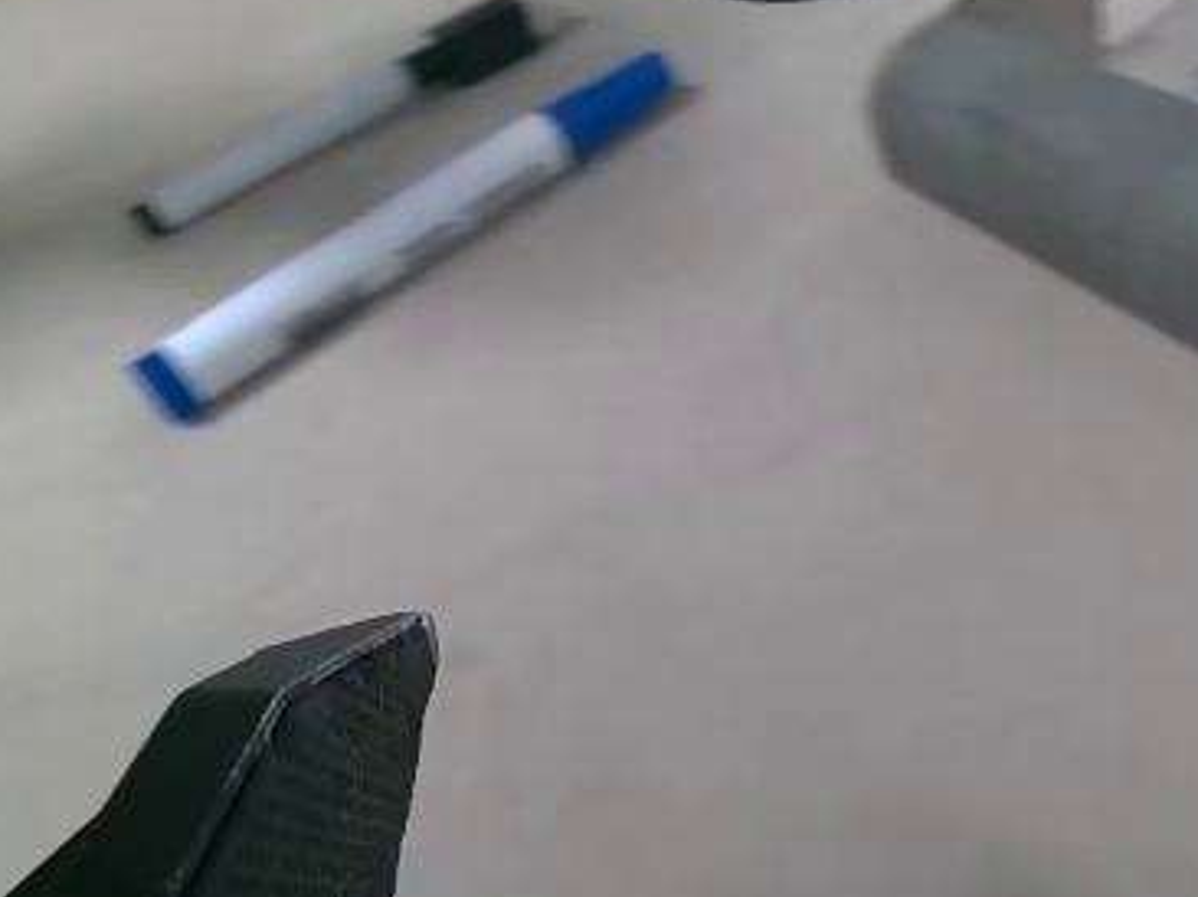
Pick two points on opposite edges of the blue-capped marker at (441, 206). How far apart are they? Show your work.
Actual size ≈ 13.0 cm
Opposite edges: (154, 396), (662, 60)
Apparent size = sqrt((662 - 154)^2 + (396 - 60)^2) = 609 px
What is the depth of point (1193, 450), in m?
0.189
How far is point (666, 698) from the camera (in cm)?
18.0
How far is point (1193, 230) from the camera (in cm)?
19.7
